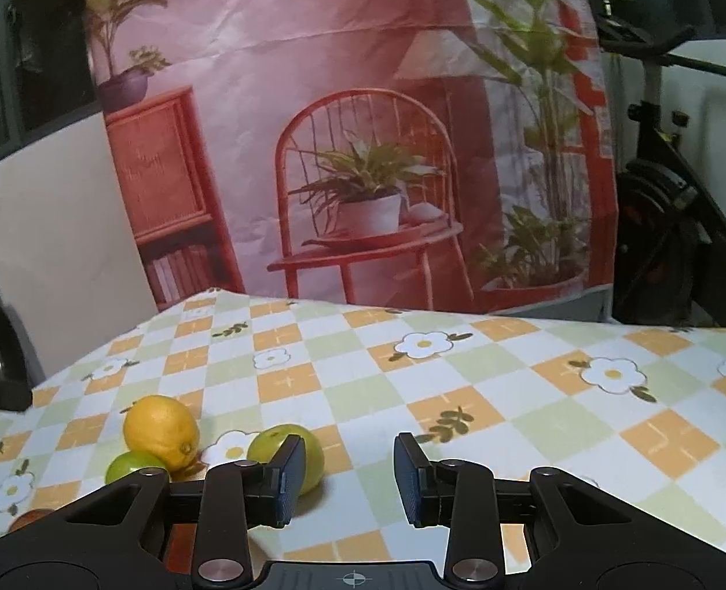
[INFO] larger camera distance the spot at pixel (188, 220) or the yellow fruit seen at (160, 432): spot at pixel (188, 220)
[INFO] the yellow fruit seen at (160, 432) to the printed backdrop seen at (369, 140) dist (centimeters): 80.5
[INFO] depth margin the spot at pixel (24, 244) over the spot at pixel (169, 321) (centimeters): 42.7
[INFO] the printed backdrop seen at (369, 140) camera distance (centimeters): 92.2
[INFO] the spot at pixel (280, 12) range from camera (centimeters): 79.1
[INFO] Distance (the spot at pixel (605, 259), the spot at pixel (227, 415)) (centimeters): 116.8
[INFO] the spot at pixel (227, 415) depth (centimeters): 35.1
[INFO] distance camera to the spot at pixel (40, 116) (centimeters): 108.2
